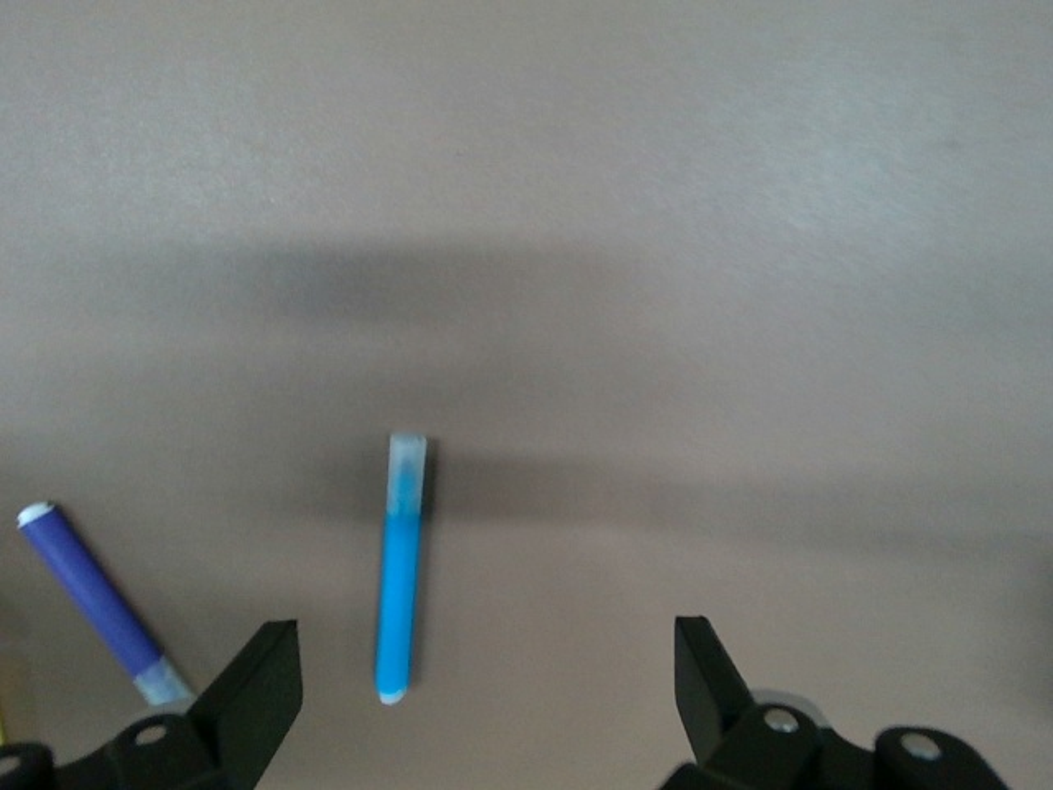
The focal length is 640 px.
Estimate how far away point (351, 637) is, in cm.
31.0
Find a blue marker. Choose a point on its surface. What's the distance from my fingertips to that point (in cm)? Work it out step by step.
Where the fingertips would meet: pixel (488, 629), depth ≈ 16.4 cm
Blue marker: pixel (41, 522), depth ≈ 30.0 cm
Forward = object depth − fingertip depth = 30.0 − 16.4 = 13.6 cm
Right of the fingertips ≈ -22.1 cm
Down from the fingertips ≈ 0.0 cm
Total distance = √(forward² + right² + down²) = √(13.6² + (-22.1)² + 0.0²) = 25.9 cm
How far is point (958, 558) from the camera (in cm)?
26.5
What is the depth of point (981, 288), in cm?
23.8
